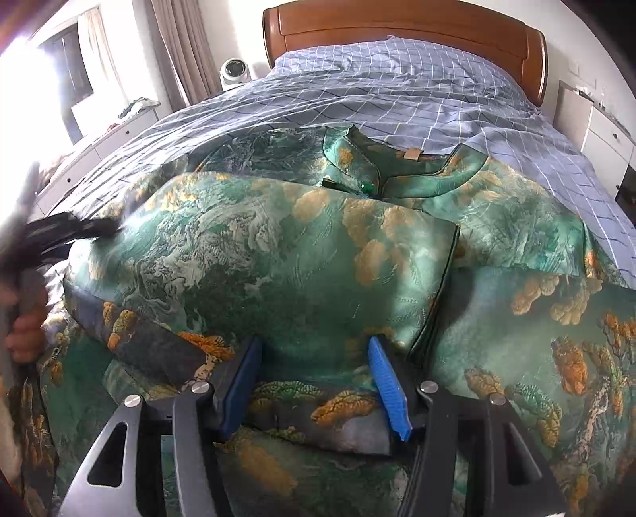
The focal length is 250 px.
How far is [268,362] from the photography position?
0.375 ft

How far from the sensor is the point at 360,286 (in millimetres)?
115

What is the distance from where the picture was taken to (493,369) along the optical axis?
82 millimetres

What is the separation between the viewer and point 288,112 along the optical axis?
38.7cm

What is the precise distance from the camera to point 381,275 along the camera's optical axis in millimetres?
114

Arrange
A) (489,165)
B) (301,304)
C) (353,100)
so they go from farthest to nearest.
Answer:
(353,100), (489,165), (301,304)

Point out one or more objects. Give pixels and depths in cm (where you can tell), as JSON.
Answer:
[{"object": "bed", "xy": [397, 87]}, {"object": "headboard", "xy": [402, 24]}, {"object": "garment", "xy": [318, 259], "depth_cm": 12.3}]

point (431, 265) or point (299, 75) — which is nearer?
point (431, 265)

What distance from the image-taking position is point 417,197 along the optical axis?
166 mm

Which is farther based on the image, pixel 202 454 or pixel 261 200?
pixel 261 200

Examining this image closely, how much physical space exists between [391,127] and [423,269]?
307 mm

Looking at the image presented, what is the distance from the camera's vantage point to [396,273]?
0.369 feet

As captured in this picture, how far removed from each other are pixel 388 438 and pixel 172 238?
0.17 metres

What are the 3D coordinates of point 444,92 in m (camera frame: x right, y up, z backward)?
(0.390, 0.555, -0.506)

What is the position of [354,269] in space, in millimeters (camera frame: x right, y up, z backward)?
(20, 4, -118)

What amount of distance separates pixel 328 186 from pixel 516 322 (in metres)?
0.15

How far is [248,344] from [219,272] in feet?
0.15

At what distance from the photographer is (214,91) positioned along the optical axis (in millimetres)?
1574
